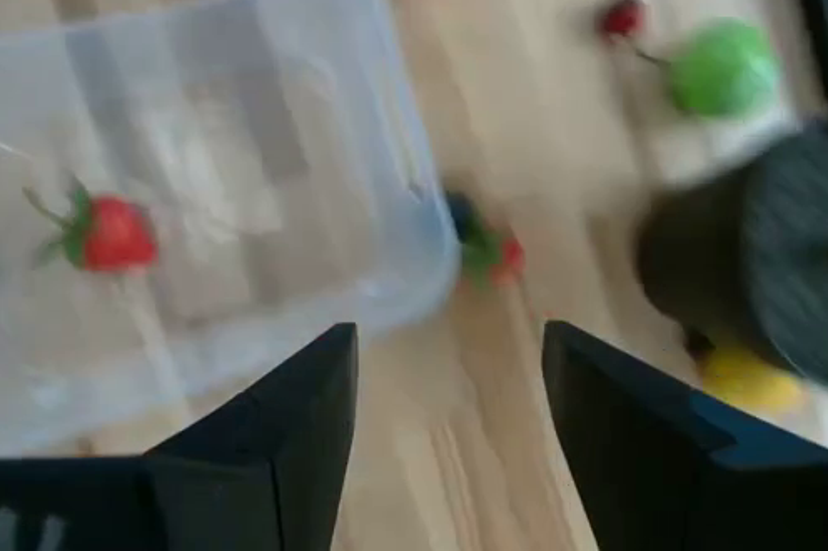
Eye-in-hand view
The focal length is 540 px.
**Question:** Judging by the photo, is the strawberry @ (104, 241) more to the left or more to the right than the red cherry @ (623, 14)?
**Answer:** left

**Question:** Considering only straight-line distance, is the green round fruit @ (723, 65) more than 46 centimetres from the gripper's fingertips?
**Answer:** no

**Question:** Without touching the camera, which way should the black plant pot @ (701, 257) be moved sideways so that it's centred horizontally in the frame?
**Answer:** left

